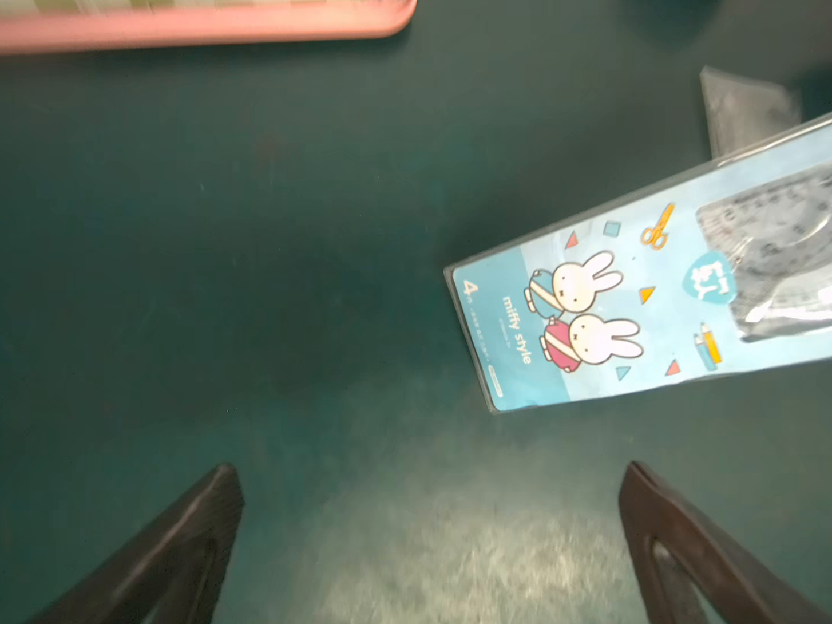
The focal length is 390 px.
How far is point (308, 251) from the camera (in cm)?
22.5
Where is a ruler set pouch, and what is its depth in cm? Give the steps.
Location: (805, 250)
Edge pixels: (712, 162), (778, 366)
Apparent size = √((778 − 712)² + (366 − 162)²) = 214 px
Real size ≈ 7.8 cm
Distance from the camera = focal length × real size ÷ apparent size = 390 × 7.8 ÷ 214 = 14.2 cm
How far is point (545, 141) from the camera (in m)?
0.276
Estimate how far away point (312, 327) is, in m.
0.215
